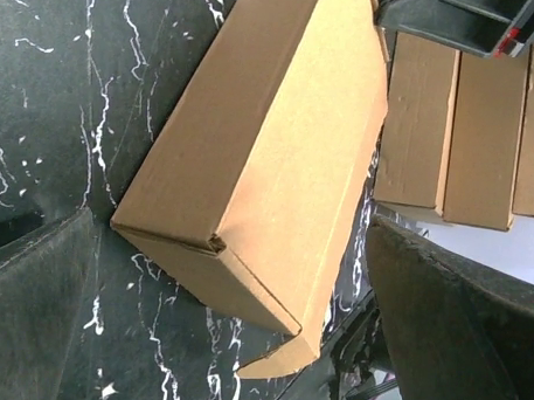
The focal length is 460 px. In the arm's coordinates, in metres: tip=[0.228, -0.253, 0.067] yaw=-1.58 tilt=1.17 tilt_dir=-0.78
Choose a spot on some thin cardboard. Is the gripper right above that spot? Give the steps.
Thin cardboard: pixel (491, 95)
Spot straight below the gripper: (204, 220)
Gap right in the picture ≈ 0.413 m
Gap up in the picture ≈ 0.042 m
Picture right, in the arm's axes = (cos(yaw), sin(yaw)) = (cos(-1.58), sin(-1.58)) = (-0.009, -1.000)
Picture up, in the arm's axes = (-sin(yaw), cos(yaw)) = (1.000, -0.009)
Move = gap right × picture right + gap up × picture up = 0.413 × (-0.009, -1.000) + 0.042 × (1.000, -0.009) = (0.038, -0.413) m
New position = tip + move = (0.228, -0.253) + (0.038, -0.413) = (0.266, -0.666) m
Distance to move = √(0.038² + (-0.413)²) = 0.415 m
Lined up (within 0.02 m)? 0.415 ≥ 0.02, so no
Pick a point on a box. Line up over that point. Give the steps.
Box: pixel (416, 139)
Spot straight below the gripper: (204, 220)
Gap right in the picture ≈ 0.371 m
Gap up in the picture ≈ -0.004 m
Picture right, in the arm's axes = (cos(yaw), sin(yaw)) = (cos(-1.58), sin(-1.58)) = (-0.009, -1.000)
Picture up, in the arm's axes = (-sin(yaw), cos(yaw)) = (1.000, -0.009)
Move = gap right × picture right + gap up × picture up = 0.371 × (-0.009, -1.000) + (-0.004) × (1.000, -0.009) = (-0.007, -0.371) m
New position = tip + move = (0.228, -0.253) + (-0.007, -0.371) = (0.221, -0.624) m
Distance to move = √((-0.007)² + (-0.371)²) = 0.371 m
Lined up before moving (within 0.02 m)? 0.371 ≥ 0.02, so no
